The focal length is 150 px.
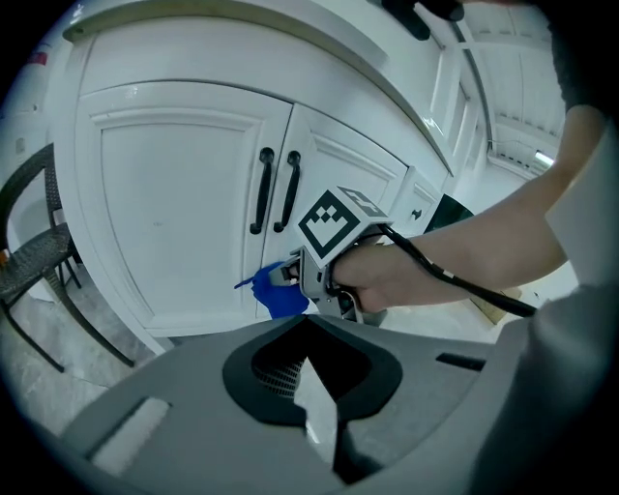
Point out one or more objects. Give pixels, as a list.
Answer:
- black chair [32,276]

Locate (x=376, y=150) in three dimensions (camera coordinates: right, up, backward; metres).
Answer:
(0.128, 0.178, -0.231)

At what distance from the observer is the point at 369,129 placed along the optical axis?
0.662 ft

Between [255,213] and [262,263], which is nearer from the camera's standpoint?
[255,213]

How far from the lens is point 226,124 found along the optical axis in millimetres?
128

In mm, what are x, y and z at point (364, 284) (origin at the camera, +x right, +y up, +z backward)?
(55, -40, -137)

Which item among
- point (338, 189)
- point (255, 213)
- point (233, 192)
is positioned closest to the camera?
point (338, 189)

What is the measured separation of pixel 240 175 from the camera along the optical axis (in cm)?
17.0

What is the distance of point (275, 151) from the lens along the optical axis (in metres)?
0.171

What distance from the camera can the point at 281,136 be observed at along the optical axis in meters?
0.164

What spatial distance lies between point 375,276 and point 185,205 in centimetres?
24.3

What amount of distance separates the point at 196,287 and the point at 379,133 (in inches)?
17.43

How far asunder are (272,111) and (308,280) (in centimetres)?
21.2

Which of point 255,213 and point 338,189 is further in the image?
point 255,213

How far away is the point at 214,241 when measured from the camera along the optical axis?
0.660ft

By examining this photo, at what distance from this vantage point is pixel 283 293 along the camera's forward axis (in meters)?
0.235

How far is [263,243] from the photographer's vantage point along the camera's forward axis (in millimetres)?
243

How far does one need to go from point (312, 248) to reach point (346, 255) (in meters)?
0.036
